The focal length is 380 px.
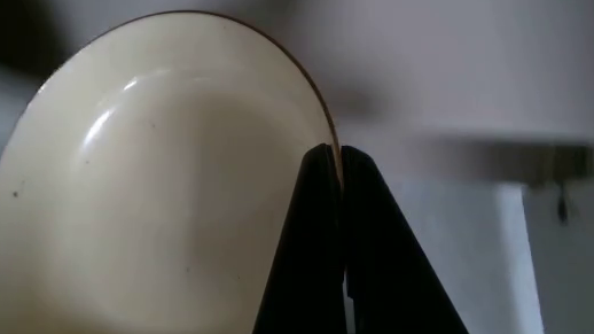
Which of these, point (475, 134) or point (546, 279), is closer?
point (475, 134)

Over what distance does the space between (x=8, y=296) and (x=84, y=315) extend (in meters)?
0.030

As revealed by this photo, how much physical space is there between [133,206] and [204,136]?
0.049 m

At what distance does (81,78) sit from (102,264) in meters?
0.087

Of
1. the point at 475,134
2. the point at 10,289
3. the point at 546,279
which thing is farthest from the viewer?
the point at 546,279

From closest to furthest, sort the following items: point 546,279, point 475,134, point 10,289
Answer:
1. point 10,289
2. point 475,134
3. point 546,279

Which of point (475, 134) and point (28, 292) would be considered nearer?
point (28, 292)

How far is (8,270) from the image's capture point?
166 millimetres

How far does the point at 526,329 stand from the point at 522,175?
0.227 meters

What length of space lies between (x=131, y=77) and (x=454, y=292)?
52.8 cm

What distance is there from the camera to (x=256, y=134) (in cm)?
16.7

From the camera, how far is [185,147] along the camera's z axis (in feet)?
0.574

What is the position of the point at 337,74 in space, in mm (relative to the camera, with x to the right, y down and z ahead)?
(30, -66, 263)

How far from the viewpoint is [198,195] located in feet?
0.576

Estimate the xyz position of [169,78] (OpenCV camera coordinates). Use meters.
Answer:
(-0.058, -0.041, 0.174)

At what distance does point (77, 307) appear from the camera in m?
0.172

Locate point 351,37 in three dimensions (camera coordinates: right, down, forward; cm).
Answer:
(3.9, -9.2, 26.3)

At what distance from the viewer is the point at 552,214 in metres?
0.404

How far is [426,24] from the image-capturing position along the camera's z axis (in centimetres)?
24.9

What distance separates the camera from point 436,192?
20.05 inches

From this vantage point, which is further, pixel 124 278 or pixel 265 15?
pixel 265 15

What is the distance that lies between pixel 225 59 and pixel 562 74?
8.02 inches

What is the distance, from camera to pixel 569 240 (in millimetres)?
364
